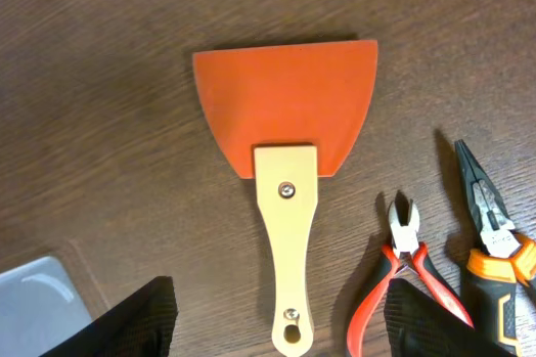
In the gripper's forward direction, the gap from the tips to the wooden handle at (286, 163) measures 4 inches.
